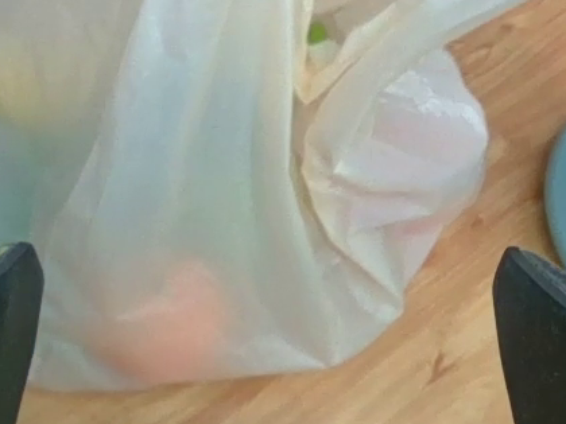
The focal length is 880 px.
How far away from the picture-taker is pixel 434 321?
569 millimetres

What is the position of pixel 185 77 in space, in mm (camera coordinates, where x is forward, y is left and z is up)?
(328, 37, 51)

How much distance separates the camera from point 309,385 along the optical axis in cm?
53.0

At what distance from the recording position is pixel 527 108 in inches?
26.15

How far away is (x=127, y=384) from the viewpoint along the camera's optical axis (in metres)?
0.481

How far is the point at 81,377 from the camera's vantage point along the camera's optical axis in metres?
0.468

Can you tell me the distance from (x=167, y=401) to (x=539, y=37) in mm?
416

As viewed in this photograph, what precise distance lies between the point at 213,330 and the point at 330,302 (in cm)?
6.4

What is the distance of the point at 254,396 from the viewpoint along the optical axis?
52.0 cm

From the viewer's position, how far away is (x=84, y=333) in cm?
43.1

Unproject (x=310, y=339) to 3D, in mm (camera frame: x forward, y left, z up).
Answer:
(471, -14, -68)

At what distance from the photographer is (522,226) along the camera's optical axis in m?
0.616

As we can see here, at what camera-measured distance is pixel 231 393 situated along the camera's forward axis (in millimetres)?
517

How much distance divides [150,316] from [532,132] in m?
0.360

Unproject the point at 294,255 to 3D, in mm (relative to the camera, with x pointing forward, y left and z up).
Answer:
(404, -5, -19)
